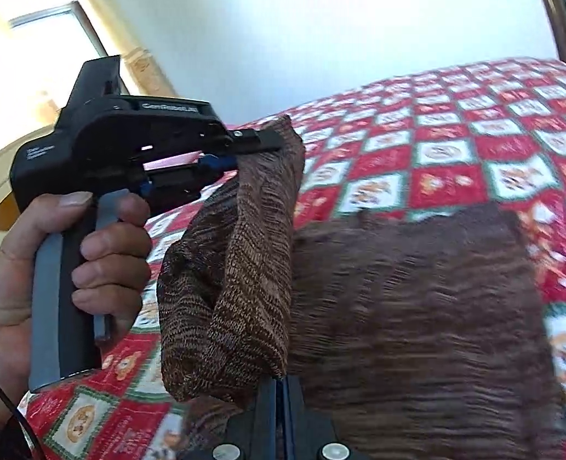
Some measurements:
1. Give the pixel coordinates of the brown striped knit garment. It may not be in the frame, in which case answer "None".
<407, 315>
